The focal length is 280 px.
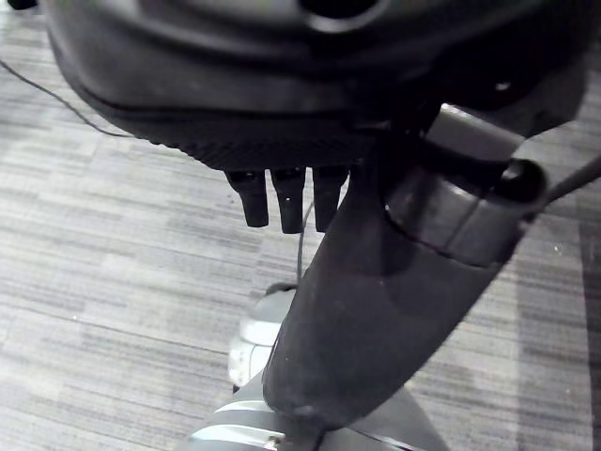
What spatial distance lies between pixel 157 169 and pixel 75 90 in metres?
0.767

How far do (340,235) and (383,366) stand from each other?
0.045m

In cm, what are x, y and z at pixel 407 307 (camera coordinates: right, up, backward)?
(2.4, -1.8, -7.3)

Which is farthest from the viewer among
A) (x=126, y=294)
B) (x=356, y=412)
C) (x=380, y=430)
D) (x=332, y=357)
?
(x=126, y=294)

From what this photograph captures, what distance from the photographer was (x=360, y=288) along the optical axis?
7.7 centimetres

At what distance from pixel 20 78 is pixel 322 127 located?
1207 millimetres

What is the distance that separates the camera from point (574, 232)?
0.714m

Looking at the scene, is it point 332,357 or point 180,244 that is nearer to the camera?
point 332,357

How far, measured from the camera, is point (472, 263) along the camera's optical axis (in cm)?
6.1

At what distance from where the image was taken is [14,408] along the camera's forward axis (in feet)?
1.820

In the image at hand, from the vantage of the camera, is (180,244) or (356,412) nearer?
(356,412)

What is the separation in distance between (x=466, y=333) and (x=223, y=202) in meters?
0.643

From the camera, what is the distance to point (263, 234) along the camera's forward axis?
68.2 cm

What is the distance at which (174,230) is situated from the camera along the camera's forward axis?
2.214 feet

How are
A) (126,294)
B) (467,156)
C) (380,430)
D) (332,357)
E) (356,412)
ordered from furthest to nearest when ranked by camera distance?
(126,294)
(380,430)
(356,412)
(332,357)
(467,156)

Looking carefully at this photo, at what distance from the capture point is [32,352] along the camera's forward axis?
0.586m

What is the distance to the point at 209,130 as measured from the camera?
0.060m

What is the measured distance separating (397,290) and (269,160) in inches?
1.88

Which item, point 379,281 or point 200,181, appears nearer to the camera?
point 379,281

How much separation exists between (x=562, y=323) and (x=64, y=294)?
111.9 cm

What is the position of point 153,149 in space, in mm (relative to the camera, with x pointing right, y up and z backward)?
(-416, 227, -737)

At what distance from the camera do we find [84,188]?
70.0 cm

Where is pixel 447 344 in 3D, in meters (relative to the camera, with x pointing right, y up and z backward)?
(0.295, -0.236, -0.630)
